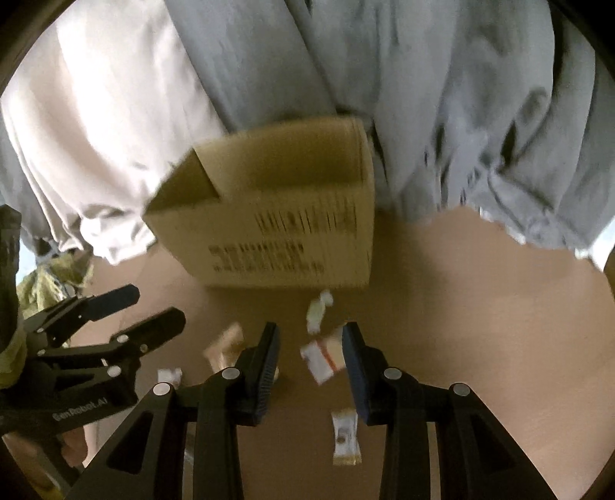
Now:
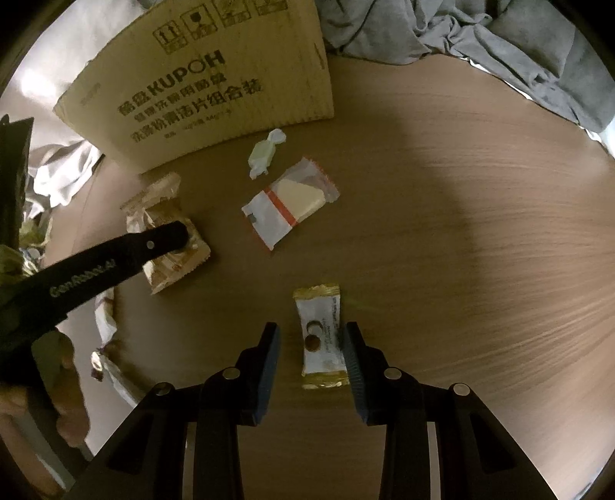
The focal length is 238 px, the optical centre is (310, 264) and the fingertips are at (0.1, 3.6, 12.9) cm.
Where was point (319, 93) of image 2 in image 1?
[361, 275]
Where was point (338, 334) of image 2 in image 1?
[356, 436]
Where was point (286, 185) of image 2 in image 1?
[333, 342]
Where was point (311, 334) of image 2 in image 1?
[340, 436]
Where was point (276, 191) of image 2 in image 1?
[325, 345]
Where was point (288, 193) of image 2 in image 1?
[334, 349]
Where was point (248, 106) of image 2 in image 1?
[311, 276]
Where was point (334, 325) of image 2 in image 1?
[353, 430]
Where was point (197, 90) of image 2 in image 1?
[277, 259]
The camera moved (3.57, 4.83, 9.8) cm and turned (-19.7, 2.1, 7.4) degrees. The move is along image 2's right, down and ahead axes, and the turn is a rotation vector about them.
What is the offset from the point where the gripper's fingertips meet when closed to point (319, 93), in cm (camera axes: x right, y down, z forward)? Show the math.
Match in image 1: (361, 275)
Lens distortion: too large to triangulate
Estimated depth ≈ 14.3 cm
Right of the camera ≈ 0.6 cm
Down from the camera ≈ -12.7 cm
Offset = (right, down, depth) - fingertips = (0.6, -12.7, 14.3) - (0.1, 3.6, 12.9) = (0.5, -16.3, 1.4) cm
Would closing now pinch that exact spot? no
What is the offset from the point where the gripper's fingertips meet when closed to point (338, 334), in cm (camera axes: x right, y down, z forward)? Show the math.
Match in image 1: (356, 436)
Lens distortion: too large to triangulate
Estimated depth ≈ 12.2 cm
Right of the camera = (x - centre x) · depth / focal length = (338 - 310) · 12.2 / 238 = 1.4 cm
Down from the camera = (y - centre y) · depth / focal length = (334 - 264) · 12.2 / 238 = 3.6 cm
Offset = (right, down, depth) - fingertips = (1.4, 3.6, 12.2) - (0.1, 3.6, 12.9) = (1.3, 0.0, -0.7) cm
Would closing now pinch that exact spot? yes
